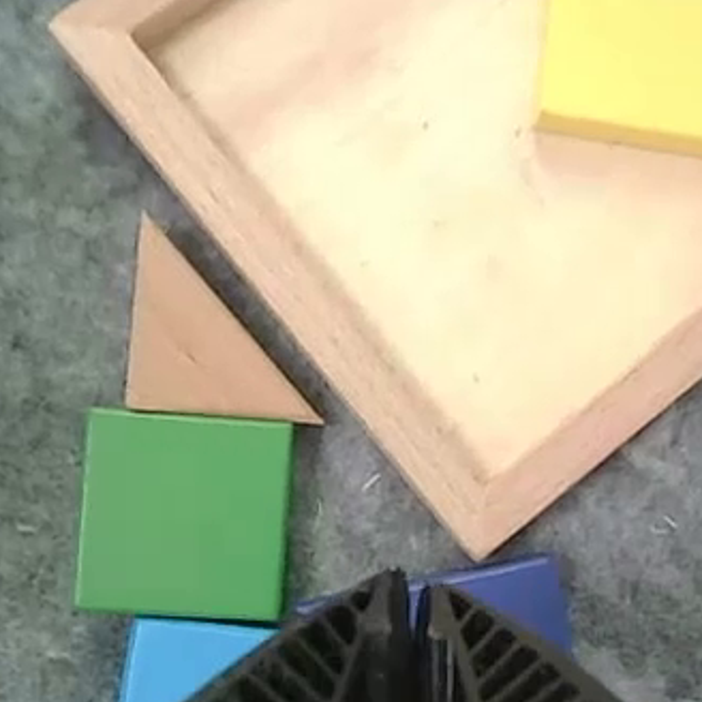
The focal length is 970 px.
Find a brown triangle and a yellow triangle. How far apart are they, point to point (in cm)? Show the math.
Brown triangle: at (202, 347), depth ≈ 18.3 cm
Yellow triangle: at (683, 56), depth ≈ 19.9 cm
Difference across the image ≈ 11.2 cm
Depth difference = 19.9 − 18.3 = 1.6 cm
Distance = √(difference across the image² + depth difference²) = √(11.2² + 1.6²) = 11.3 cm
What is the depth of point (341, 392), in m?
0.187
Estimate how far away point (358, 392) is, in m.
0.188
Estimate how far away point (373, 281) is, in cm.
19.4
